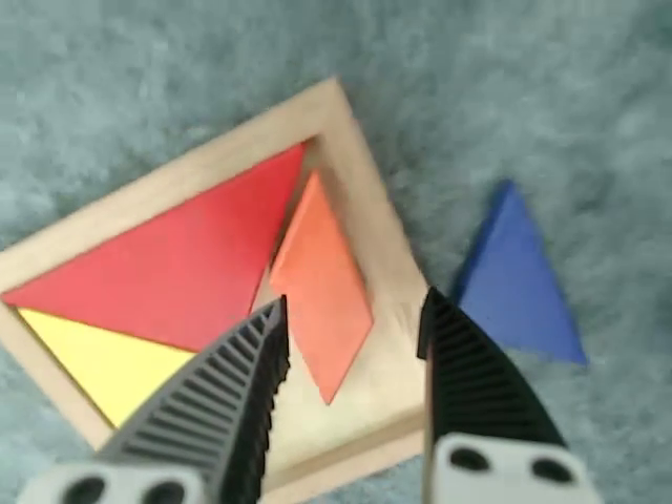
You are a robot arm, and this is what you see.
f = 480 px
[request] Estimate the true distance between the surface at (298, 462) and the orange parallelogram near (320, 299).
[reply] 69 millimeters
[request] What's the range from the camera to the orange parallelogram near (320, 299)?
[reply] 132 millimeters
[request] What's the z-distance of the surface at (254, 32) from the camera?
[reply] 117 millimeters
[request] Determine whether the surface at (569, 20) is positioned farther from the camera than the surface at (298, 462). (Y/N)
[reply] N
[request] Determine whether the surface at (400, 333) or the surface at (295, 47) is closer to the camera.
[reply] the surface at (295, 47)
